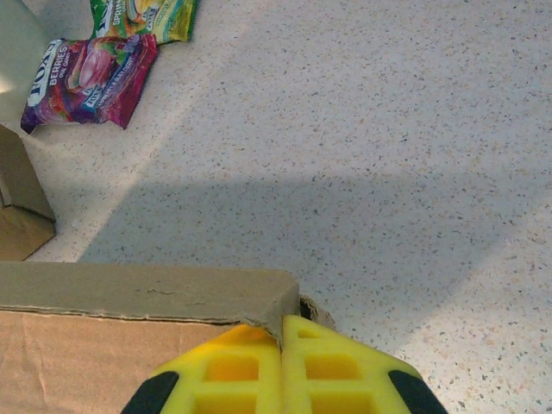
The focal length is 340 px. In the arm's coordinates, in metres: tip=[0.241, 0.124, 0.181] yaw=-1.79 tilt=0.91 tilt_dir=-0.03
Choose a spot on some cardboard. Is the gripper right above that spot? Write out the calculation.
Cardboard: pixel (28, 228)
Going straight down, the gripper lands at: (337, 353)
Offset right in the image ≈ -0.292 m
Offset up in the image ≈ 0.115 m
Image right, in the arm's axes = (cos(yaw), sin(yaw)) = (cos(-1.79), sin(-1.79)) = (-0.217, -0.976)
Image up, in the arm's axes = (-sin(yaw), cos(yaw)) = (0.976, -0.217)
Move = offset right × image right + offset up × image up = -0.292 × (-0.217, -0.976) + 0.115 × (0.976, -0.217) = (0.176, 0.260) m
Target = tip + move = (0.241, 0.124) + (0.176, 0.260) = (0.417, 0.384) m
Length of the move = √(0.176² + 0.260²) = 0.314 m
Lined up (within 0.02 m)? 0.314 ≥ 0.02, so no
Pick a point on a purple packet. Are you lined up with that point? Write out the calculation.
Purple packet: pixel (89, 81)
Going straight down, the gripper lands at: (337, 353)
Offset right in the image ≈ -0.257 m
Offset up in the image ≈ 0.289 m
Image right, in the arm's axes = (cos(yaw), sin(yaw)) = (cos(-1.79), sin(-1.79)) = (-0.217, -0.976)
Image up, in the arm's axes = (-sin(yaw), cos(yaw)) = (0.976, -0.217)
Move = offset right × image right + offset up × image up = -0.257 × (-0.217, -0.976) + 0.289 × (0.976, -0.217) = (0.338, 0.188) m
Target = tip + move = (0.241, 0.124) + (0.338, 0.188) = (0.579, 0.312) m
Length of the move = √(0.338² + 0.188²) = 0.387 m
Lined up (within 0.02 m)? 0.387 ≥ 0.02, so no
